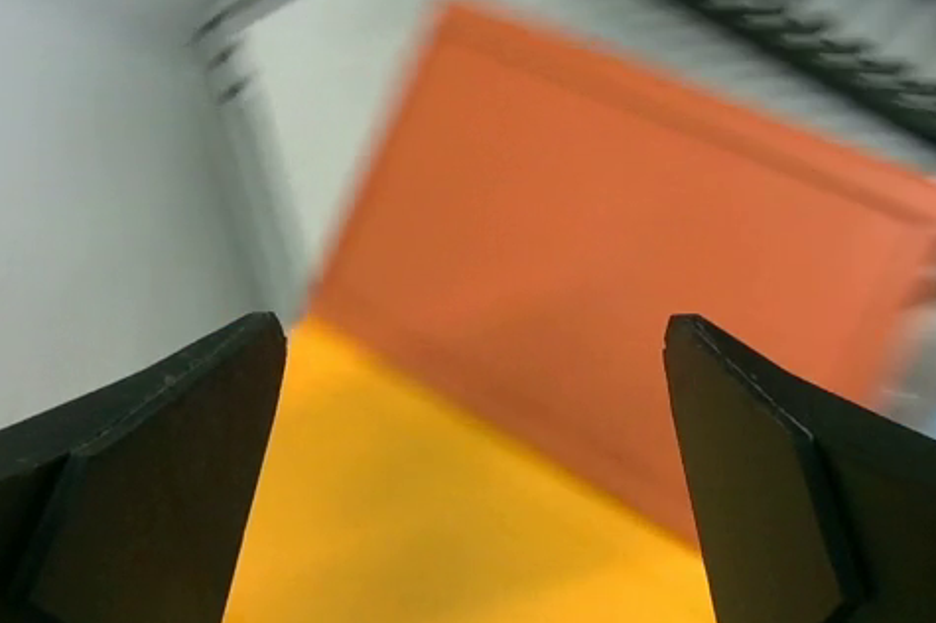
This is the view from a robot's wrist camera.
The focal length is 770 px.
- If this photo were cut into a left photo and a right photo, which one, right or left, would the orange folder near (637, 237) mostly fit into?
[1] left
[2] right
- 2
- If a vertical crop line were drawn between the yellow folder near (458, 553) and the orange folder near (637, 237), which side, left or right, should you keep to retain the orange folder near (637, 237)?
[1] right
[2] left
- 1
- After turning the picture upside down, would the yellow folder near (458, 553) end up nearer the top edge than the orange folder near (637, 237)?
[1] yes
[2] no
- 1
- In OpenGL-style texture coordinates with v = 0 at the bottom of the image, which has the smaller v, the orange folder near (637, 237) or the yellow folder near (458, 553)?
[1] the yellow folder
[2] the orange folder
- 1
